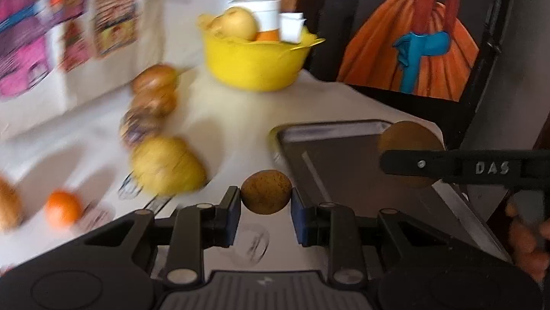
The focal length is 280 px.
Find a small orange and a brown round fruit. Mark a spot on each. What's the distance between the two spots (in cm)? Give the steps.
Small orange: pixel (64, 207), depth: about 18.0 cm
Brown round fruit: pixel (266, 192), depth: about 15.2 cm
Offset in the image plane: about 16.5 cm
Depth offset = 18.0 - 15.2 = 2.8 cm
Total distance = sqrt(offset in the image plane^2 + depth offset^2) = sqrt(16.5^2 + 2.8^2) = 16.7 cm
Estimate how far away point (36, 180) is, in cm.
21.3
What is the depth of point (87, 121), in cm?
31.2
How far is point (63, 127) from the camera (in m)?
0.28
